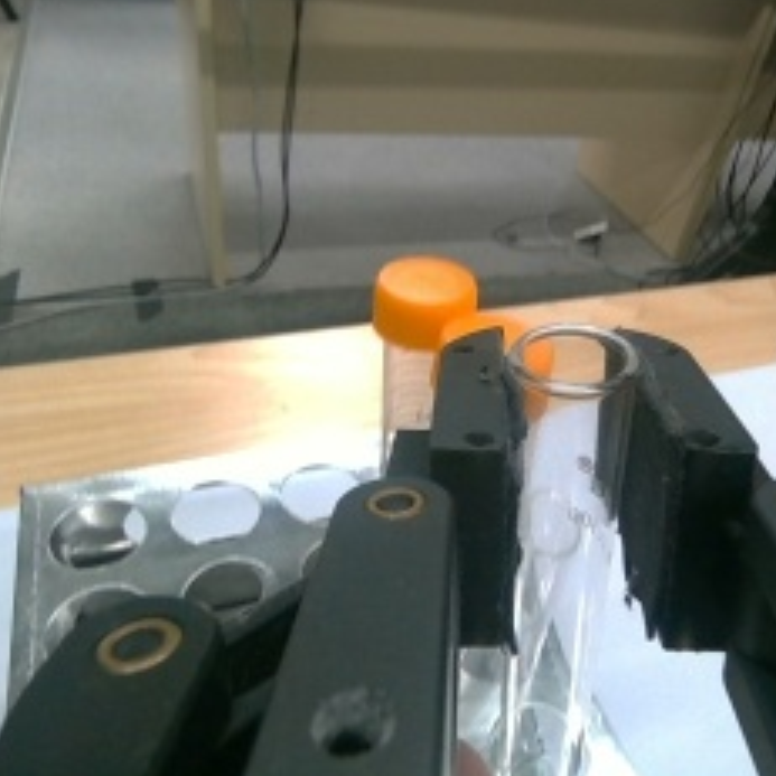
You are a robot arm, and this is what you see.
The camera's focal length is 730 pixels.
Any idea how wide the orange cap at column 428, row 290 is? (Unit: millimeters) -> ~20 millimeters
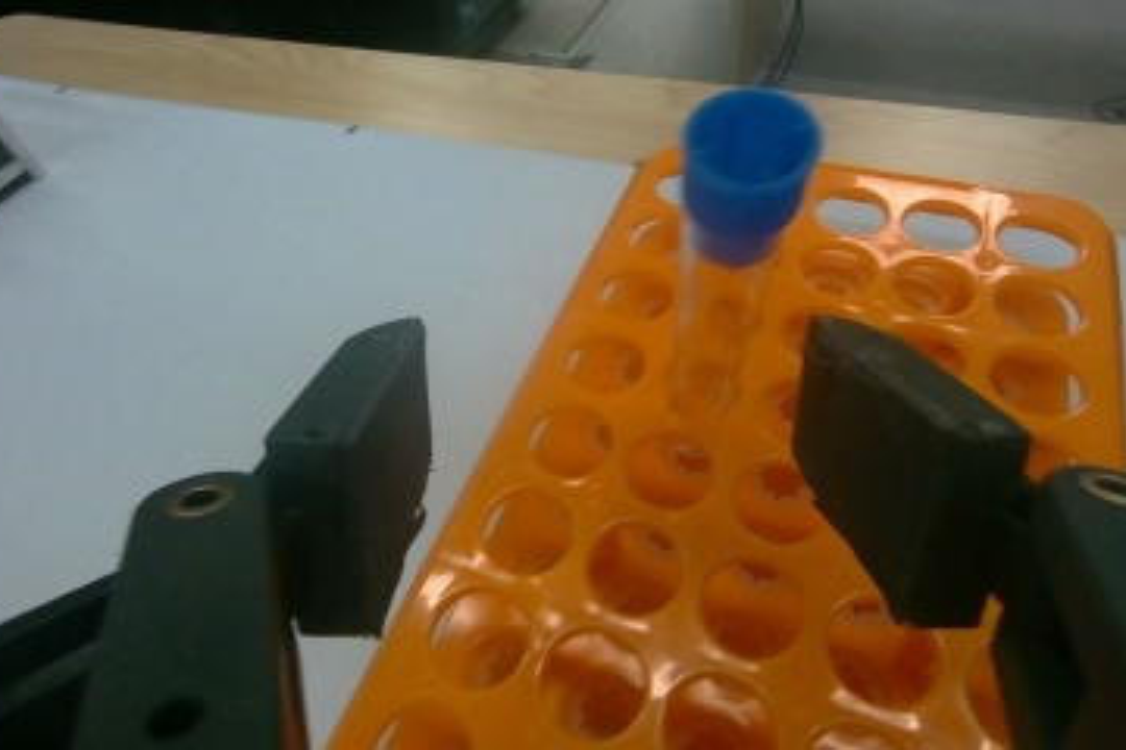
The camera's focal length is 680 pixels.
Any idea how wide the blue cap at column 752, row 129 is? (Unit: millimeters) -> ~14 millimeters
